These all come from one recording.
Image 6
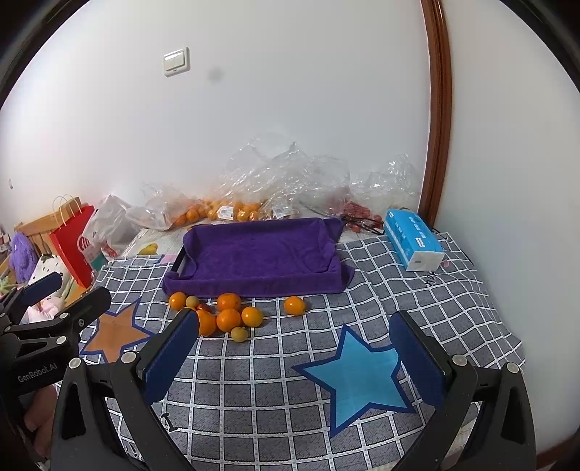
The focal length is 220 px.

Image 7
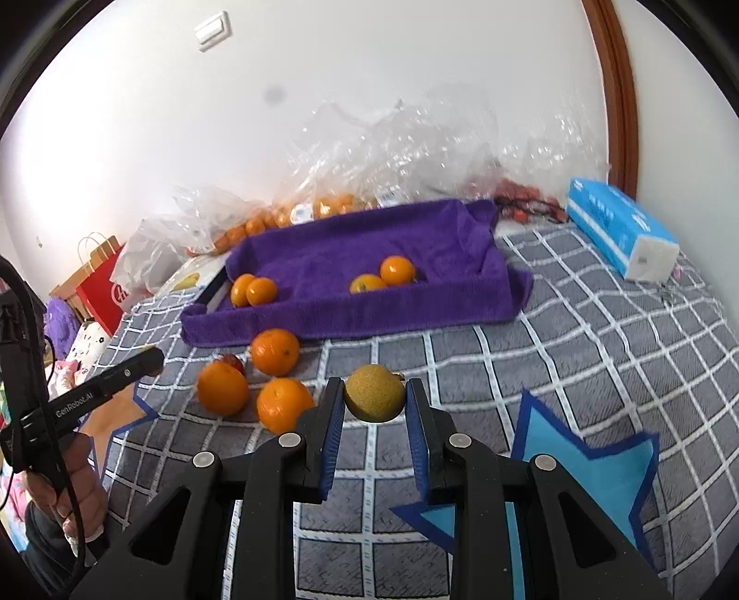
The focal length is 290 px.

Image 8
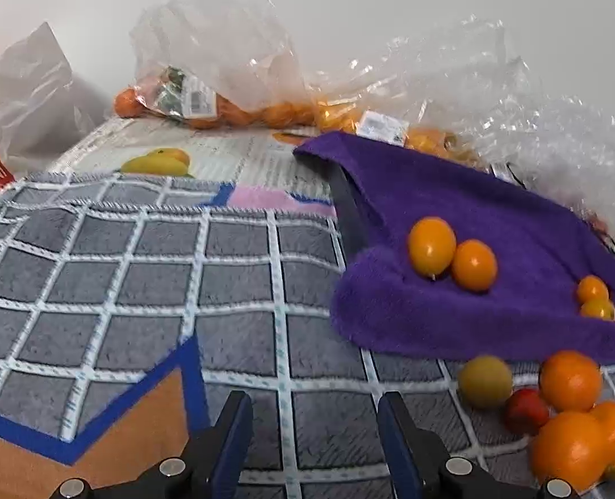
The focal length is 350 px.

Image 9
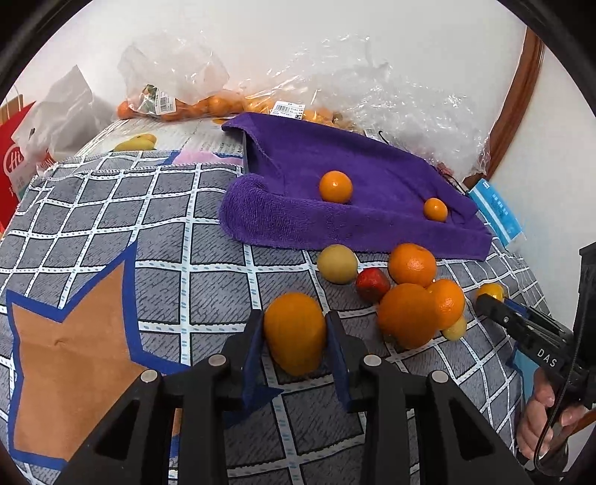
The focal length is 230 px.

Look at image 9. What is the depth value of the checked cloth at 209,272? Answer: Approximately 13.4 cm.
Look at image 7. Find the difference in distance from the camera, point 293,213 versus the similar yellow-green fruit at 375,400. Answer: Approximately 38.1 cm.
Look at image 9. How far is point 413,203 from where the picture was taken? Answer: That's 27.2 cm.
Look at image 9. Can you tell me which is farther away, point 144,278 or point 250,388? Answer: Farther: point 144,278
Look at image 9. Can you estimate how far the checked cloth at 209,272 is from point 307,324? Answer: About 7.0 cm, straight-line.
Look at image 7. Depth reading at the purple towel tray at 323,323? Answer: Estimated at 23.7 cm.
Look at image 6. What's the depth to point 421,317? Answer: Estimated at 32.2 cm.
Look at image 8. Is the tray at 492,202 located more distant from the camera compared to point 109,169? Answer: Yes
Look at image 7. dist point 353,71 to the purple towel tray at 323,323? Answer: Around 47.3 cm, point to point.
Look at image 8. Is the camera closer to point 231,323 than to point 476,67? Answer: Yes
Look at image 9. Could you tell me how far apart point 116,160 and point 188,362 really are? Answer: approx 23.1 cm
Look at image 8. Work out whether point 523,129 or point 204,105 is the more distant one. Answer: The more distant is point 523,129.
